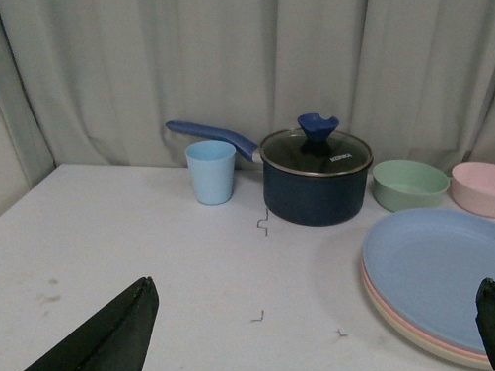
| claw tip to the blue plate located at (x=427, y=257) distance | 44.2 centimeters |
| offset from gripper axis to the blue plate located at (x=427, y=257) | 18.8 centimeters right, 24.3 centimeters down |
